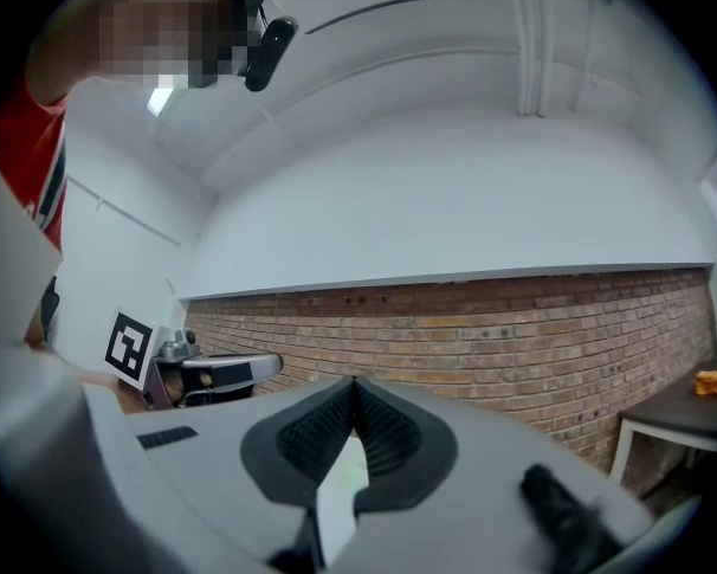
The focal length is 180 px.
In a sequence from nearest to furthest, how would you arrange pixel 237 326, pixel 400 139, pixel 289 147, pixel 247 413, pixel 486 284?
pixel 247 413, pixel 486 284, pixel 400 139, pixel 237 326, pixel 289 147

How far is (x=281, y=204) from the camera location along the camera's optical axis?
1.329 m

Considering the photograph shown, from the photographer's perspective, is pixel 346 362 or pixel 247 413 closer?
pixel 247 413

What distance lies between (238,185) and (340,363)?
9.087 feet

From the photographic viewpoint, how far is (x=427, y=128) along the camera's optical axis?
1.041 meters

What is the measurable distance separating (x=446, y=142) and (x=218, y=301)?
231.8 cm

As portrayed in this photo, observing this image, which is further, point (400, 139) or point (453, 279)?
point (400, 139)

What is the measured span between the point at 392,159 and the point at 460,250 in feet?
2.633

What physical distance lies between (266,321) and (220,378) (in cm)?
112.1

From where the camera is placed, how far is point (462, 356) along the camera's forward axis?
0.655 meters

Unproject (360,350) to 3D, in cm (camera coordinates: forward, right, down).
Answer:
(82.7, 0.9, 30.6)

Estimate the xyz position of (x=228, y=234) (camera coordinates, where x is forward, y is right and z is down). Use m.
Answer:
(1.570, -1.333, -0.543)

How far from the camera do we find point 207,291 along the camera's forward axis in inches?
54.32

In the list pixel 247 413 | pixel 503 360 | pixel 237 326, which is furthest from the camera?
pixel 237 326

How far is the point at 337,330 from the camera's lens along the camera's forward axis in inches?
35.79

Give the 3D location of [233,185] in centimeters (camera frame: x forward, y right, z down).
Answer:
(216.5, -187.6, -154.8)

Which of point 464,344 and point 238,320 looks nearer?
point 464,344

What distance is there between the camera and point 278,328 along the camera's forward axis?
1.066 meters

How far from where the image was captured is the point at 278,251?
1108mm

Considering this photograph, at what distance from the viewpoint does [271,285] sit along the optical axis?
3.352ft

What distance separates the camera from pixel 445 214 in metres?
0.756

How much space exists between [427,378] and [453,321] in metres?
0.266

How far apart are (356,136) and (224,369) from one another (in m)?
1.842
